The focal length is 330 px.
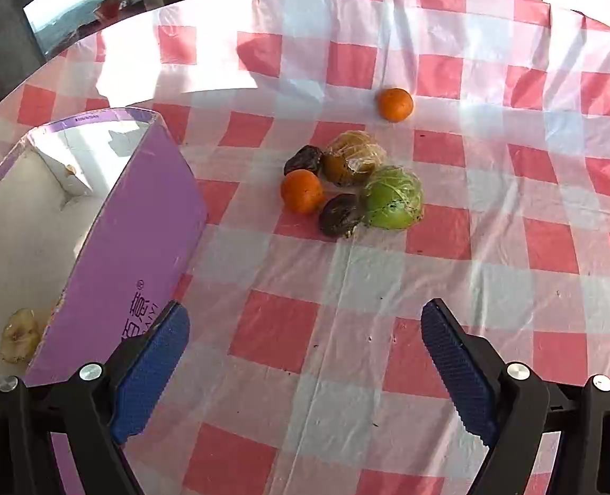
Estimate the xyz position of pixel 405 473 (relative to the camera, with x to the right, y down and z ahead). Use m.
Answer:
(0.064, 0.147, 0.167)

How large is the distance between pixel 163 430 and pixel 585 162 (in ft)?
1.662

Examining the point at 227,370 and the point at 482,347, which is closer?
the point at 482,347

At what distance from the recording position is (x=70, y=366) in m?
0.144

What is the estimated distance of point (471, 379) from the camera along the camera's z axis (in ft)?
0.241

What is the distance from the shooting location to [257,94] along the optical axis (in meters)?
0.372

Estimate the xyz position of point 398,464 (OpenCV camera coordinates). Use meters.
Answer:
(0.059, 0.142, 0.171)

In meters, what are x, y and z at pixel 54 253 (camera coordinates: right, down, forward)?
(-0.306, 0.014, 0.314)

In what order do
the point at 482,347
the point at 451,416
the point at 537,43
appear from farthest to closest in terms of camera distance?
the point at 537,43, the point at 451,416, the point at 482,347

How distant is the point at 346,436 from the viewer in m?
0.188

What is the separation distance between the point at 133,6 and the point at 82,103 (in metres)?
0.343

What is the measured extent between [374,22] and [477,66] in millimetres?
131

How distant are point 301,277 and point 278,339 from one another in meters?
0.054

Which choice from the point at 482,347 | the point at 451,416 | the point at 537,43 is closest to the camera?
the point at 482,347

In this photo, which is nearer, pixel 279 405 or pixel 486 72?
pixel 279 405

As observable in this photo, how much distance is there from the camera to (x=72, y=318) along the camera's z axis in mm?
147

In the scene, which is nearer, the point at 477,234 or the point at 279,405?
the point at 279,405

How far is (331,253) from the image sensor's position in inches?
10.52

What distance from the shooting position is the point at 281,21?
0.301 m

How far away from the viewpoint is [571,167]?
10.93 inches

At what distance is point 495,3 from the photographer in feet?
0.752

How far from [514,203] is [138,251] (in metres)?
0.325

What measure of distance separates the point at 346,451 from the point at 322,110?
1.167 ft
